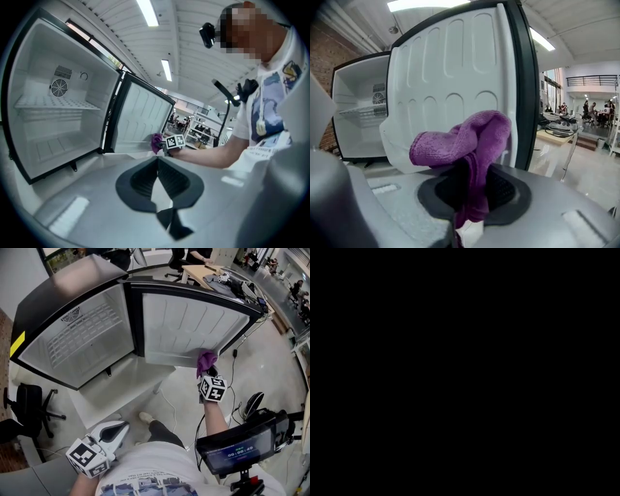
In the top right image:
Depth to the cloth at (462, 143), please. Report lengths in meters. I'd estimate 0.090 m.
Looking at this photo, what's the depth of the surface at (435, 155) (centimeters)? It's roughly 8.0 cm from the lens.
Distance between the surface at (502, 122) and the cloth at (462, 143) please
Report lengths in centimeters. approx 5.3 cm
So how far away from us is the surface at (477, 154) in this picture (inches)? Depth: 3.7 in.
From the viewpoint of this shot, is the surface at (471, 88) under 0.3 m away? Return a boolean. true
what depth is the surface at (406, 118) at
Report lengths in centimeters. The depth is 19.2 cm.
